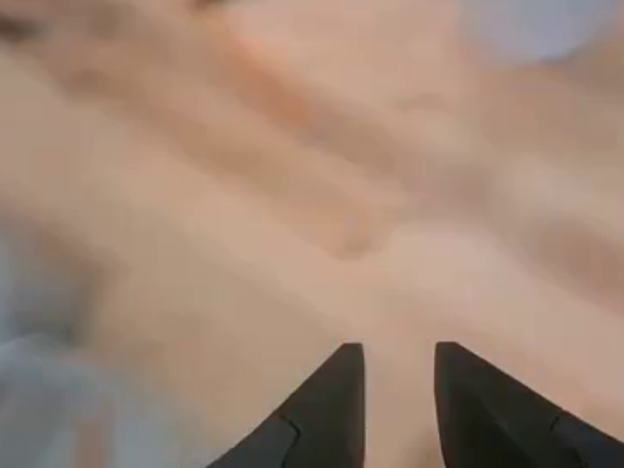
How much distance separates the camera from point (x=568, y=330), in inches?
Estimated at 11.5 inches.

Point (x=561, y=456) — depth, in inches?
Looks like 2.4 inches.

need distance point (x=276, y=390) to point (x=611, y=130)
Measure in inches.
Roughly 9.7 inches.

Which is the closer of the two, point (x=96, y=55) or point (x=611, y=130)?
Point (x=611, y=130), by the look of it.

